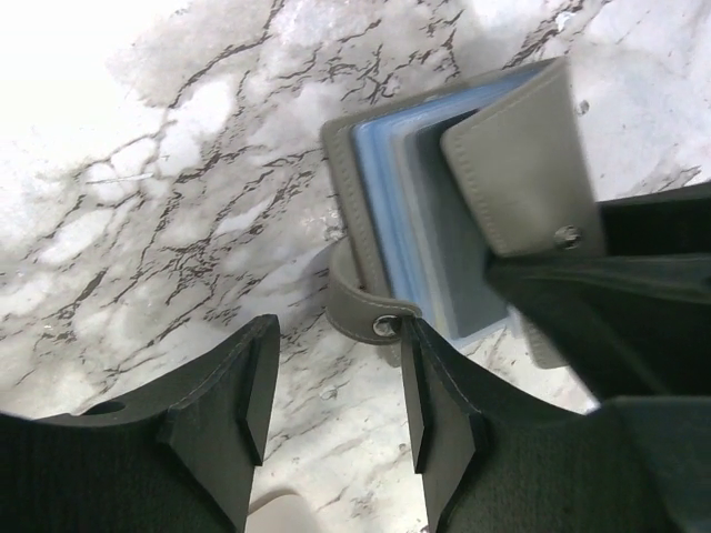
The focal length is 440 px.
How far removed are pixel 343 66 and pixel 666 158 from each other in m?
0.182

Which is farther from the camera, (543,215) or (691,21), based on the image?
(691,21)

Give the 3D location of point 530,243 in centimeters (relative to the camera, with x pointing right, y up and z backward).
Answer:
(6.0, 1.0, -15.1)

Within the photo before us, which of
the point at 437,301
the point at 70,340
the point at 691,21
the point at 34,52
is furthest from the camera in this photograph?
the point at 691,21

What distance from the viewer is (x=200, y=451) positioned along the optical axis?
0.074 meters

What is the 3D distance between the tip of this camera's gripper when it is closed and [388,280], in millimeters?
29

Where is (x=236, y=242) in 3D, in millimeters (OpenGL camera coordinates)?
(-42, 10, -150)

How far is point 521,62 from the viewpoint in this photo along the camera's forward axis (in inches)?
6.74

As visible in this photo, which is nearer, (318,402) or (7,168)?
(7,168)

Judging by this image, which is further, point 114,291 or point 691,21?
point 691,21

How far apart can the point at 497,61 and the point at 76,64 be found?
0.142m

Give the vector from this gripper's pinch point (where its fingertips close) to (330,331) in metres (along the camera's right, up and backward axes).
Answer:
(-0.005, -0.005, -0.027)

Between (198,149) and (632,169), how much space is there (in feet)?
0.668

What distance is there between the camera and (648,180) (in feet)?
0.730

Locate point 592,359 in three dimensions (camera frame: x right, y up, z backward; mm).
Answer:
(79, -29, -146)

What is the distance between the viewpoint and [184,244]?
14.3 cm

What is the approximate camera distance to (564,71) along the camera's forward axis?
5.52 inches

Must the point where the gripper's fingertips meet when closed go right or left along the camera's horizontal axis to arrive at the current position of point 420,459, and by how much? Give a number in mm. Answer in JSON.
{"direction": "right", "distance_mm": 22}

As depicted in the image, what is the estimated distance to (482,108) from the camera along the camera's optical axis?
0.441 ft

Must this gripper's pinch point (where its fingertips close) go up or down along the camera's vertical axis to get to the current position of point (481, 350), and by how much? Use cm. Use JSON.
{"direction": "down", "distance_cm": 2.0}

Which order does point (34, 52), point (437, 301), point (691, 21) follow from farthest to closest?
point (691, 21) → point (437, 301) → point (34, 52)

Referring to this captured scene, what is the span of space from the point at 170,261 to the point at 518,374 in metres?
0.181

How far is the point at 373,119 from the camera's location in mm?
144

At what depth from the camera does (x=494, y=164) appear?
0.453ft

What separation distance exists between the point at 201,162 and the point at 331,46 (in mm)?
57

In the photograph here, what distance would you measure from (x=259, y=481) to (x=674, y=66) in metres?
0.269

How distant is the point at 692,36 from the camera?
0.202m
